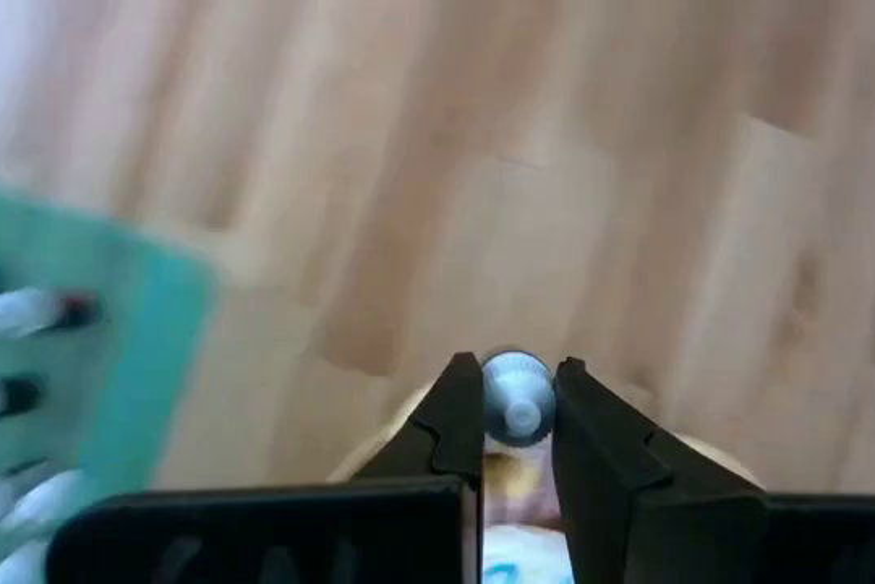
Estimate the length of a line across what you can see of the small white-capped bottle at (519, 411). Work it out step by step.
Actual size ≈ 1.8 cm
Opposite edges: (517, 350), (521, 446)
Size in the image = √((521 − 517)² + (446 − 350)²) = 96 px
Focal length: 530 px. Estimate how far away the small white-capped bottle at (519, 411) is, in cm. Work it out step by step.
Depth = focal length × actual size ÷ size in the image = 530 × 1.8 ÷ 96 = 9.9 cm
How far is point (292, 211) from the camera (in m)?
0.250
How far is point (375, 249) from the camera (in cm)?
25.1
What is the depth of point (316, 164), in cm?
25.1
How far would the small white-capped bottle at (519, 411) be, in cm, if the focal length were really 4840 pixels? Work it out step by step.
Depth = focal length × actual size ÷ size in the image = 4840 × 1.8 ÷ 96 = 90.8 cm
